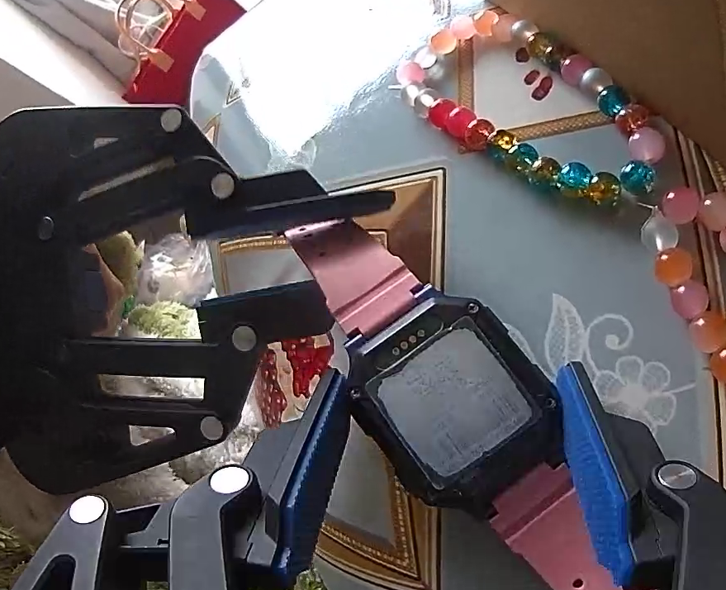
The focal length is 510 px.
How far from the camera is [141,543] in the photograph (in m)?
0.074

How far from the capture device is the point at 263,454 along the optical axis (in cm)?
9.8

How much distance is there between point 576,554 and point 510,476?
0.031 m

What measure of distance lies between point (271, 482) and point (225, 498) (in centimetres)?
1.2

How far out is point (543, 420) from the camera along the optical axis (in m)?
0.113

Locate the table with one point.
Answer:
[619, 286]

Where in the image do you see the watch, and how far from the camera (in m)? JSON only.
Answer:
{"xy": [458, 418], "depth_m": 0.117}

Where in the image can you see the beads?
[578, 178]

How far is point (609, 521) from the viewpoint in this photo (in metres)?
0.072

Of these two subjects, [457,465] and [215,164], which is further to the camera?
[215,164]

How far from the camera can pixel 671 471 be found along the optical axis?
2.78 inches

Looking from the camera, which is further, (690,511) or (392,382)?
(392,382)

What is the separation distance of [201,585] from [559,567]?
3.69 inches

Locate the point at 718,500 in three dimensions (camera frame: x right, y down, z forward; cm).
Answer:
(5.5, 3.5, 6.2)

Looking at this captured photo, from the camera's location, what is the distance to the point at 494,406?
0.117m

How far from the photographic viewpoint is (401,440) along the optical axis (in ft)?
0.379

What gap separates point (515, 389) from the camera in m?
0.119

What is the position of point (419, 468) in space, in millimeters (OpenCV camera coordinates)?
(12, 40, 112)

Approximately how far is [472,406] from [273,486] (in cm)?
5.4
